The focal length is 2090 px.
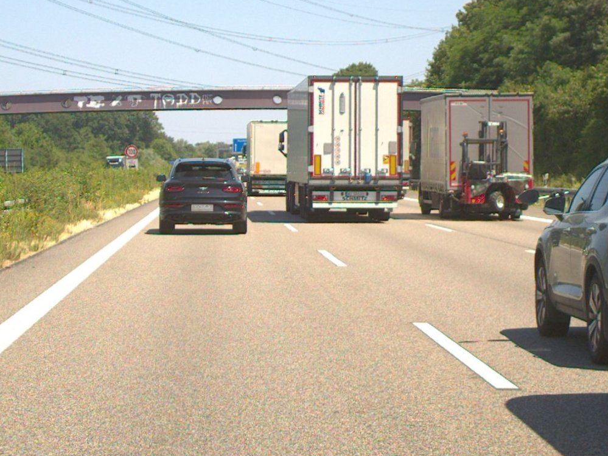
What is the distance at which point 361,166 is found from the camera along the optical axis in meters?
56.0

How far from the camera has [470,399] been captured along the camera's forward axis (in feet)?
45.2

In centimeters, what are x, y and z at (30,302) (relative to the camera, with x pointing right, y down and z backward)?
(-298, 81, -2267)

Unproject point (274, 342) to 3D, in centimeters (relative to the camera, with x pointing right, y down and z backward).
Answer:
(-26, 98, -1795)

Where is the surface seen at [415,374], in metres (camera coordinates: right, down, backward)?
(0.82, 1.07, -15.35)

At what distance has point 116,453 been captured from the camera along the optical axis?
11186mm

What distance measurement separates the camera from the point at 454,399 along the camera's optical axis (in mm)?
13777

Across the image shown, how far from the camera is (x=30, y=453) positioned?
36.2 feet

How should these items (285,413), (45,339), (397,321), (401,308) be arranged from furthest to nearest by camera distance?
(401,308)
(397,321)
(45,339)
(285,413)

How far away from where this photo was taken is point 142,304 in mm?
22706

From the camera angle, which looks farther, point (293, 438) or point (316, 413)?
point (316, 413)

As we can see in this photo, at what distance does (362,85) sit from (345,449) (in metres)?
45.0

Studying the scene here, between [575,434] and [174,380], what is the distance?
3735mm

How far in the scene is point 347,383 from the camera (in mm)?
14597

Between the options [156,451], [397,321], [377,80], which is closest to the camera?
[156,451]

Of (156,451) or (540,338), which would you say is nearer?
(156,451)

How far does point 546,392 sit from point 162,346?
14.4 feet

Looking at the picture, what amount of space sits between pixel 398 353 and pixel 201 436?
536 cm

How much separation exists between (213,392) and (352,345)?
3931 mm

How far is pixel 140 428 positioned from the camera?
1218 cm

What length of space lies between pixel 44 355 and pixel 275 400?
3561 mm

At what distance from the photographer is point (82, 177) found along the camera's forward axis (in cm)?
5665
